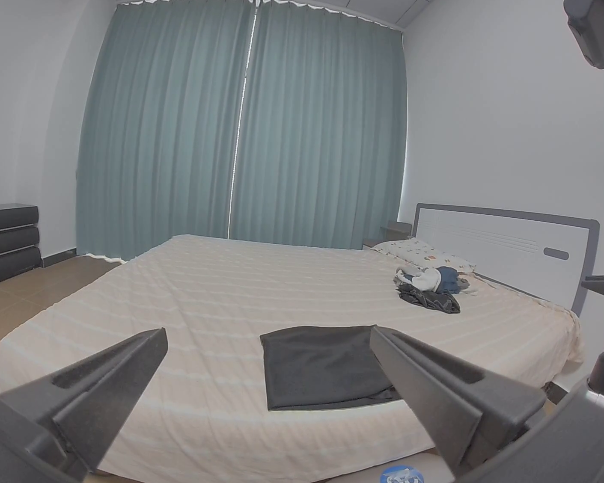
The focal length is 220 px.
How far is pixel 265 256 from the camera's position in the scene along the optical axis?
1.289 meters

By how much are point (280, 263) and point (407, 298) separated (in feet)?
2.137

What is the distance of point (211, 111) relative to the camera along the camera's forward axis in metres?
1.672

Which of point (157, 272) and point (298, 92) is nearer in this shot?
point (157, 272)

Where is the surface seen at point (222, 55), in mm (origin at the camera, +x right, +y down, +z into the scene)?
(-690, -1744, 1563)

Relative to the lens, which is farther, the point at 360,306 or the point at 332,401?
the point at 360,306

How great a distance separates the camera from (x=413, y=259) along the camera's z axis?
1429 mm

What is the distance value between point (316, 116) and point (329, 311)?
5.944 feet

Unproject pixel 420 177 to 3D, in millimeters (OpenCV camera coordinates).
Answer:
(1129, -578, 1940)

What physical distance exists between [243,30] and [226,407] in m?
2.652

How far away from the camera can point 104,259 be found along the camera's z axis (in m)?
1.683

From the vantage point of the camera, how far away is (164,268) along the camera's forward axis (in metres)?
0.819

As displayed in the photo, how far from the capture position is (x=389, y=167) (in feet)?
7.074

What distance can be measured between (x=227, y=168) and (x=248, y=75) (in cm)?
91.7

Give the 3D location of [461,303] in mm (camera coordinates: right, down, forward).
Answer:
(716, 280, 886)

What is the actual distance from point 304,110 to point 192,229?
1.521m

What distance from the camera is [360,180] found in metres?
2.116

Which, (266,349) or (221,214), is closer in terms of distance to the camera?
(266,349)

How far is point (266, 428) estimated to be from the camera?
0.295 m

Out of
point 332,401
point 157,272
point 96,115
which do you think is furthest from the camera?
point 96,115

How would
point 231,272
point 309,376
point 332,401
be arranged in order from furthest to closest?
point 231,272
point 309,376
point 332,401

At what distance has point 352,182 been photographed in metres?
2.100

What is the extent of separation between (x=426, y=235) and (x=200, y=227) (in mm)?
1984
